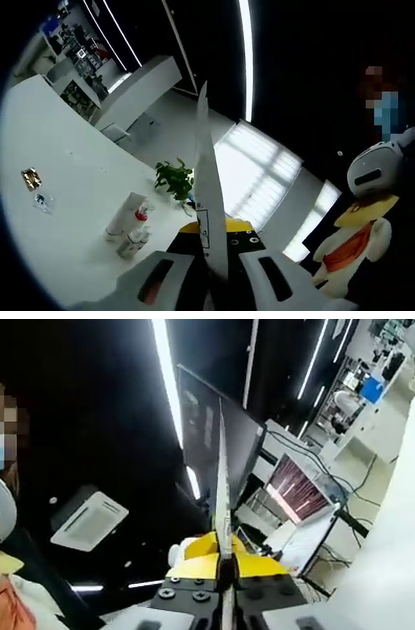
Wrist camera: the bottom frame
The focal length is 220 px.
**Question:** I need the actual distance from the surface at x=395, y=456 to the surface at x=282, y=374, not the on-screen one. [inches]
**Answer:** 114.4 in.

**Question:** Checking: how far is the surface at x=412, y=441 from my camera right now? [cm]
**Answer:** 53.7 cm.

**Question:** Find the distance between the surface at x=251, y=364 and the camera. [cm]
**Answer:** 325.6 cm.

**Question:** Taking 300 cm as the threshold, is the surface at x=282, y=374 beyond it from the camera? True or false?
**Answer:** True.

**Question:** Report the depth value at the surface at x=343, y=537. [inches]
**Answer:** 72.6 in.

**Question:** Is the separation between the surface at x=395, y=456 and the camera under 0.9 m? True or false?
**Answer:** False.

